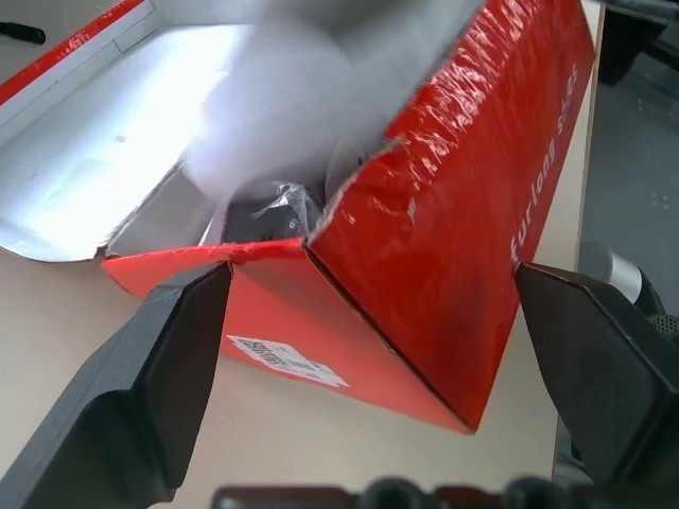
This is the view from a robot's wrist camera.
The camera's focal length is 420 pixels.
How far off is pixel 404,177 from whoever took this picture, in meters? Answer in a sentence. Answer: The depth of pixel 404,177 is 0.088 m.
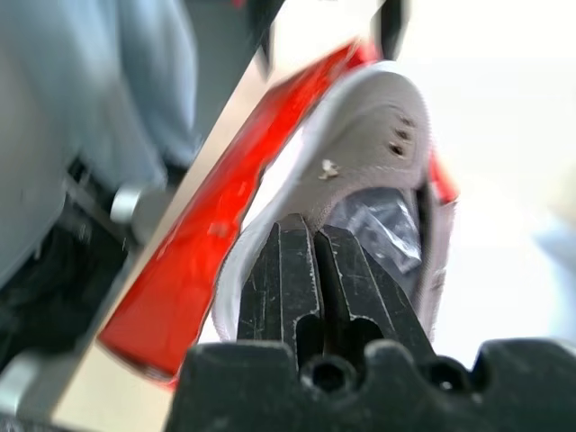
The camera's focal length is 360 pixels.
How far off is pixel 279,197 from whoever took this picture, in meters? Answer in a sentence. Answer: The depth of pixel 279,197 is 0.112 m.
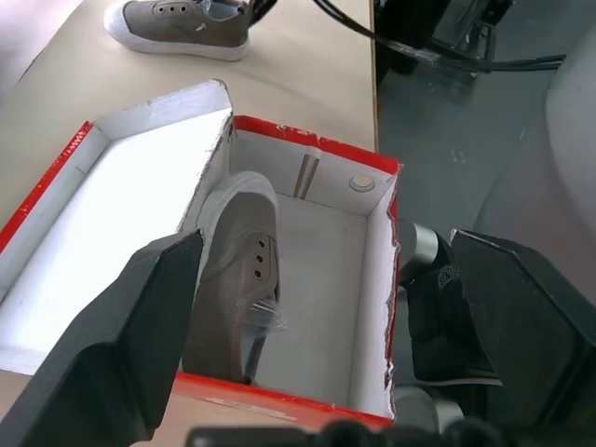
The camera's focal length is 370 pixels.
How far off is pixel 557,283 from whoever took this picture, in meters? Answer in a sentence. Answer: The depth of pixel 557,283 is 0.070 m.
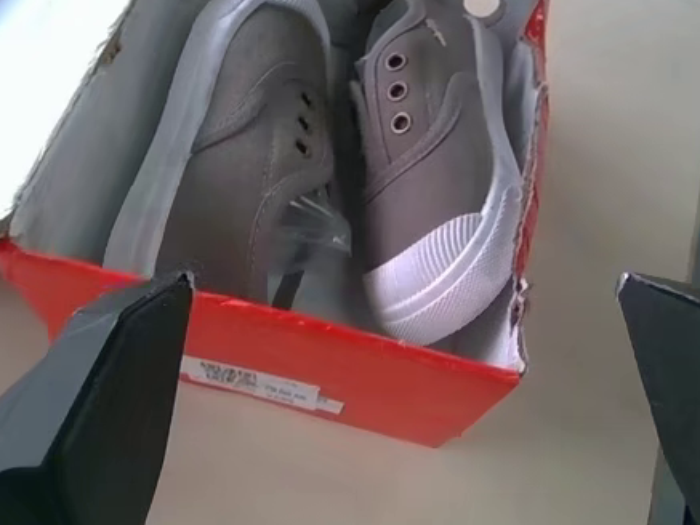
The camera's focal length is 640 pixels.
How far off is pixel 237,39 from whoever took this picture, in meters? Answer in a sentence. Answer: The depth of pixel 237,39 is 0.203 m.
